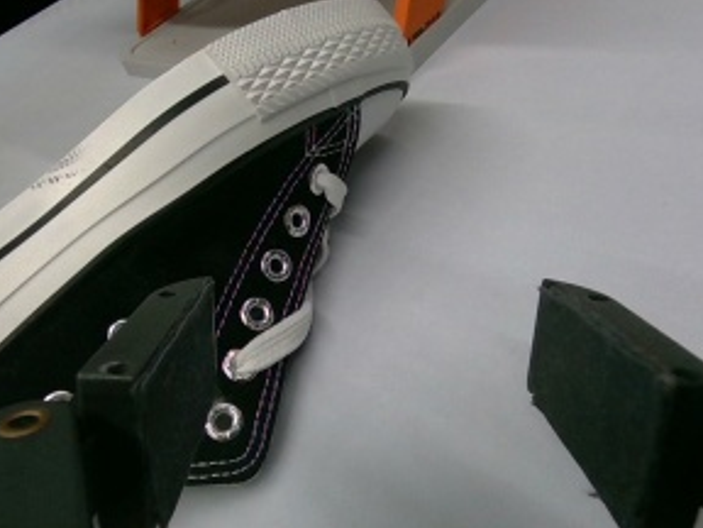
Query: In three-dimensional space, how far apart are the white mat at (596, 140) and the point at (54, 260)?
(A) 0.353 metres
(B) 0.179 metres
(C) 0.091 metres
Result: (B) 0.179 metres
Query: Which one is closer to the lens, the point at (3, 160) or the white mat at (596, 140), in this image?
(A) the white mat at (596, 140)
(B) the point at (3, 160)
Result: (A) the white mat at (596, 140)
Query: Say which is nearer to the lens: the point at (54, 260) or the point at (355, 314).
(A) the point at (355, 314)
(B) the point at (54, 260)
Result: (B) the point at (54, 260)
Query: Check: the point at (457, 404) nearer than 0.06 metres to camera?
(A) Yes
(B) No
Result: (B) No
